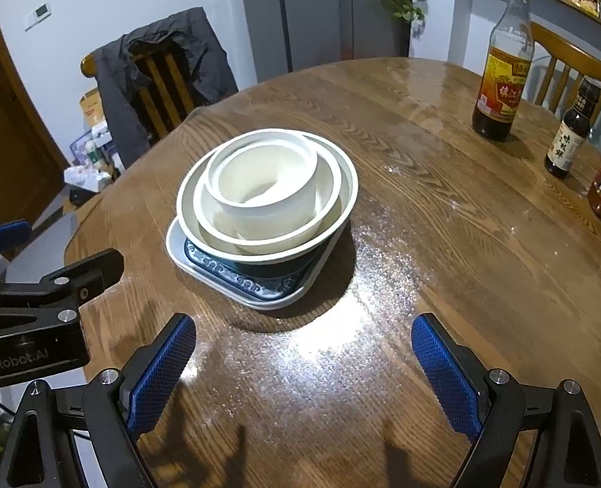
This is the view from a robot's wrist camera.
Operator: farther from camera: the spot at pixel column 388, row 424 or the spot at pixel column 256, row 58?
Robot: The spot at pixel column 256, row 58 sits farther back.
Operator: How far from the camera would you say the spot at pixel column 371, row 241 is?
Robot: I'd say 10.3 inches.
Operator: Point to a small white bowl, then give the depth in inches. Write 'missing' for anything that's not in the picture.
Robot: column 266, row 185, 10.0 inches
